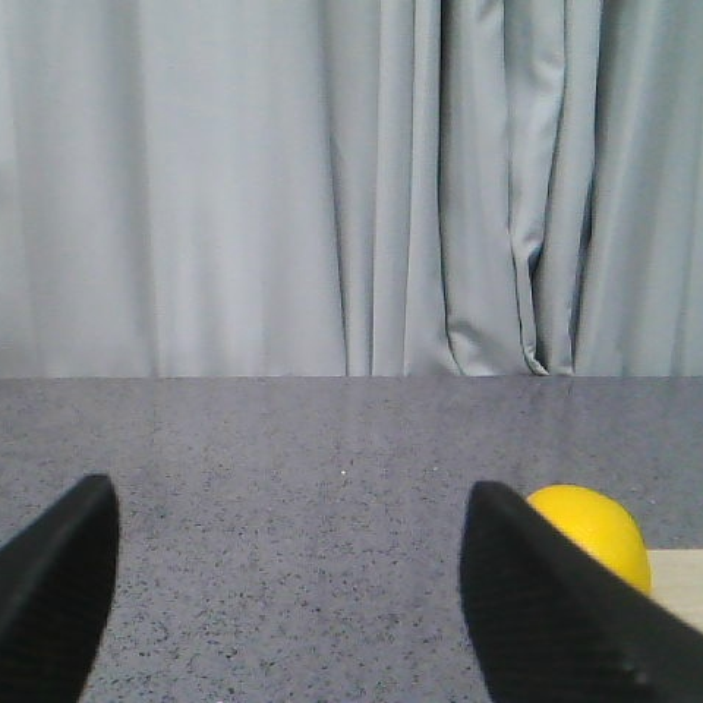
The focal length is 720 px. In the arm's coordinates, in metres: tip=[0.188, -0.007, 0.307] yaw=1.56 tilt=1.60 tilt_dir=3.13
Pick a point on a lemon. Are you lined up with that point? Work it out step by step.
Lemon: at (595, 532)
Going straight down, the gripper lands: below the image
Error right in the image ≈ 0.143 m
Error up in the image ≈ 0.188 m
Image right, in the arm's axes = (cos(yaw), sin(yaw)) = (cos(1.56), sin(1.56)) = (0.011, 1.000)
Image up, in the arm's axes = (-sin(yaw), cos(yaw)) = (-1.000, 0.011)
Move = error right * image right + error up * image up = 0.143 * (0.011, 1.000) + 0.188 * (-1.000, 0.011) = (-0.186, 0.145) m
Goal = tip + move = (0.188, -0.007) + (-0.186, 0.145) = (0.002, 0.138) m
Length of the move = sqrt((-0.186)^2 + 0.145^2) = 0.236 m
Lined up (within 0.02 m)? 0.236 >= 0.02, so no
